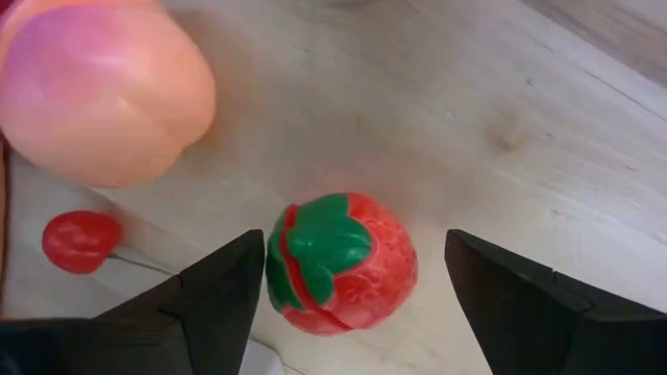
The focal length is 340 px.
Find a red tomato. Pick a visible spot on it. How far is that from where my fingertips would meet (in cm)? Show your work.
Where the fingertips would meet: pixel (365, 244), depth: about 10.9 cm
Red tomato: pixel (81, 234), depth: about 12.8 cm
Forward = object depth - fingertip depth = 12.8 - 10.9 = 1.9 cm
Right of the fingertips: about -10.6 cm
Down from the fingertips: about 0.0 cm
Total distance = sqrt(forward^2 + right^2 + down^2) = sqrt(1.9^2 + (-10.6)^2 + 0.0^2) = 10.8 cm
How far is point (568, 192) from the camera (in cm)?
10.9
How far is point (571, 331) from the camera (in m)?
0.061
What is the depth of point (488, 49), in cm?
9.8
